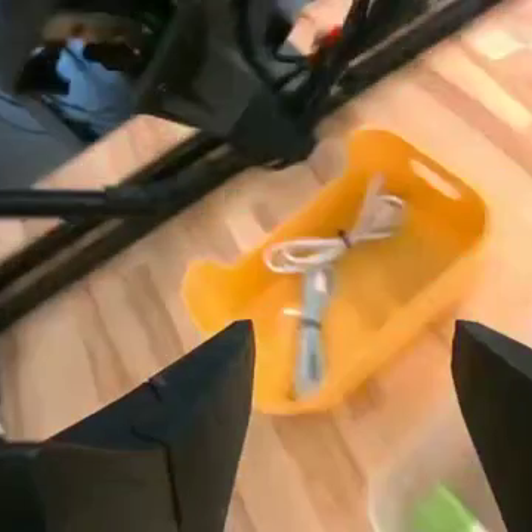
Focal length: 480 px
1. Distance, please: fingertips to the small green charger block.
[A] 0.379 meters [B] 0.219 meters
[B] 0.219 meters
